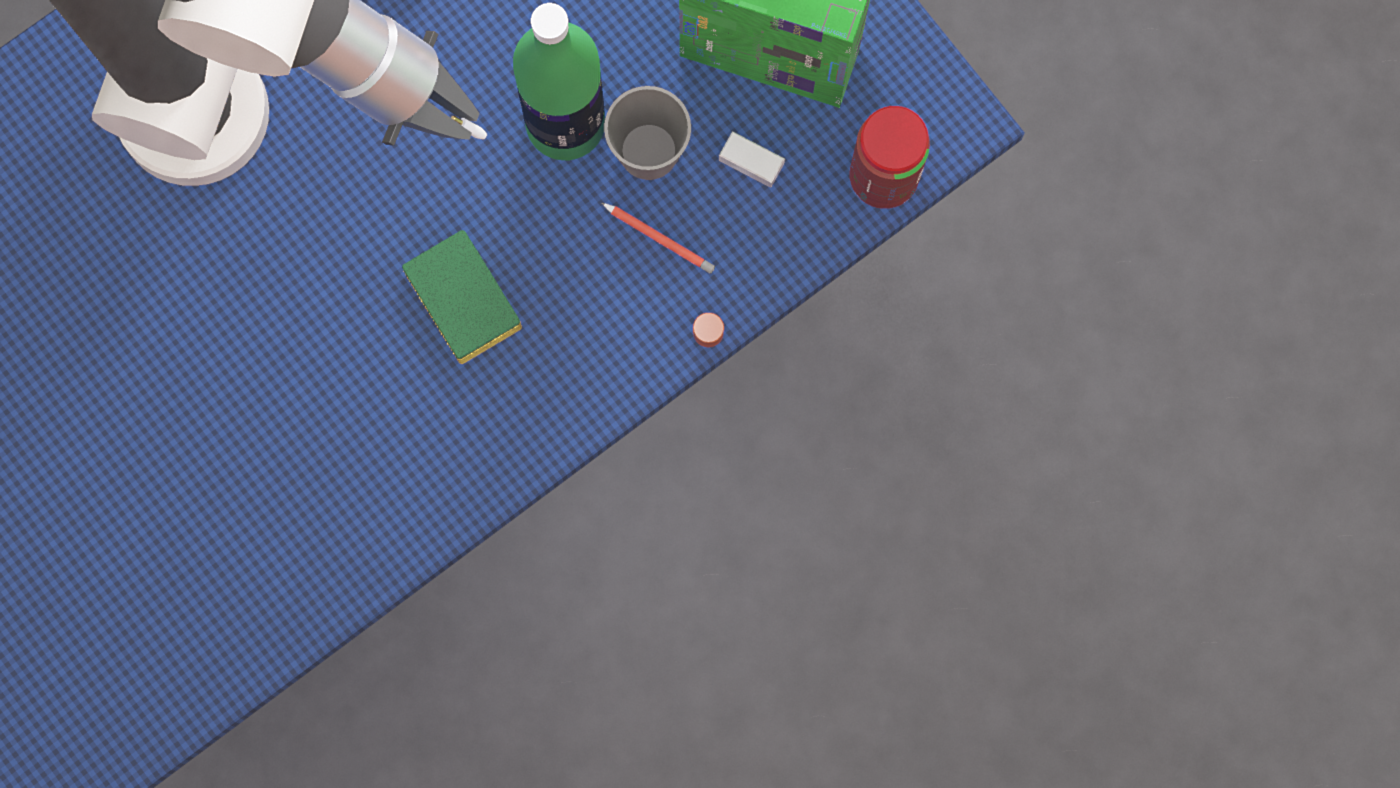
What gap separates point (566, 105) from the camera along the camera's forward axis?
2.324 meters

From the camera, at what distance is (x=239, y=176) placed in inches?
98.21

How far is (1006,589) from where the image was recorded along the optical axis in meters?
3.269

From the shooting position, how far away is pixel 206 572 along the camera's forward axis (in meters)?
2.428

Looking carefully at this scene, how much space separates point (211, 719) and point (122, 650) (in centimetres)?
10.4

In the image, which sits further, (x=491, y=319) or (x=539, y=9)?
(x=491, y=319)

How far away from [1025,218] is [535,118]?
3.675 feet

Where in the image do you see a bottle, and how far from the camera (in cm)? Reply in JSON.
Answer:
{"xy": [559, 86], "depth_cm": 229.7}

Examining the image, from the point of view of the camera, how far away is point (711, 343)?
2450 mm

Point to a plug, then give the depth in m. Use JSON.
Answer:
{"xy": [471, 127], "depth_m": 2.236}

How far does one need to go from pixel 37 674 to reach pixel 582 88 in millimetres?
729

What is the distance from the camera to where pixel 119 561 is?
242.9 cm

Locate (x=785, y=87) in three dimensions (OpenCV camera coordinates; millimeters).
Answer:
(81, -289, 2502)

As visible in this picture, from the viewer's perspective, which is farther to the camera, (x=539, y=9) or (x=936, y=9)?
(x=936, y=9)

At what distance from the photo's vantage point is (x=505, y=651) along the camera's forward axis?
10.668 feet

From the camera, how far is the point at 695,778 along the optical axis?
322.5 centimetres

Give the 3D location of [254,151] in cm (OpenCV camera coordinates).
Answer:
(-41.9, -22.8, 249.0)

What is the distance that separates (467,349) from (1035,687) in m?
1.100

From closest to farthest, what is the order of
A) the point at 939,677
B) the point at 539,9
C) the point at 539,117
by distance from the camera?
1. the point at 539,9
2. the point at 539,117
3. the point at 939,677
